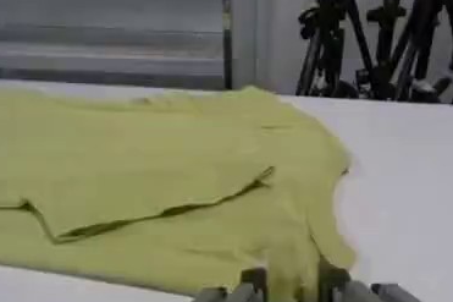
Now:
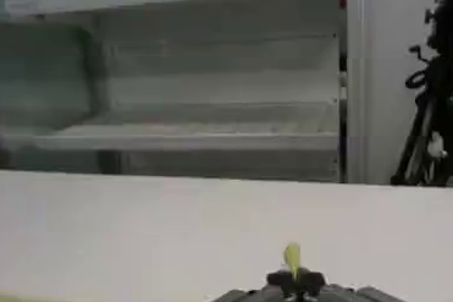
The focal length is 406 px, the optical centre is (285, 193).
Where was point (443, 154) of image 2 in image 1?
[326, 86]
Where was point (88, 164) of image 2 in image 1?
out of view
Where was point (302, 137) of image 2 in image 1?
[192, 62]
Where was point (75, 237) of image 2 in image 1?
out of view
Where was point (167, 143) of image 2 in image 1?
[50, 63]
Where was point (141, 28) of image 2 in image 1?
out of view
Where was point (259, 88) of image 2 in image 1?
[154, 14]
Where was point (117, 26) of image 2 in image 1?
out of view
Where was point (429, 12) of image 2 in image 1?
out of view
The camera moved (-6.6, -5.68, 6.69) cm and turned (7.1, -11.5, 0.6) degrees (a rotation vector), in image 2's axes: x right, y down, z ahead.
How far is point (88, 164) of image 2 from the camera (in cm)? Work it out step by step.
Same point in image 1: out of view, so can't triangulate
Estimated depth ~ 149.4 cm
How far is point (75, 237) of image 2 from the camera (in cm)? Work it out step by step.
Same point in image 1: out of view, so can't triangulate
Estimated depth ~ 42.8 cm
